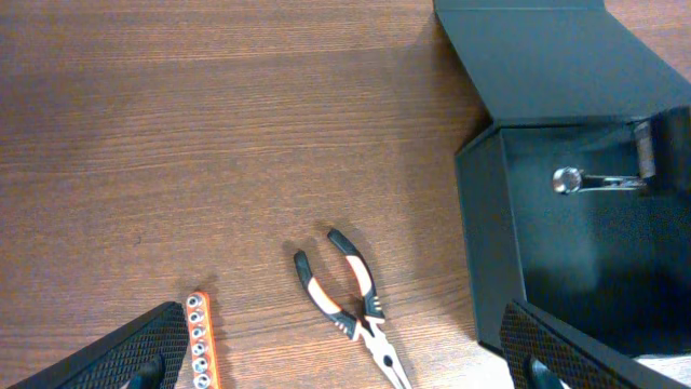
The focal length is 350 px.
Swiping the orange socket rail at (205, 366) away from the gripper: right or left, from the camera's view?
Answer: left
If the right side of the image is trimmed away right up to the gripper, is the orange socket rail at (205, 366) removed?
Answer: no
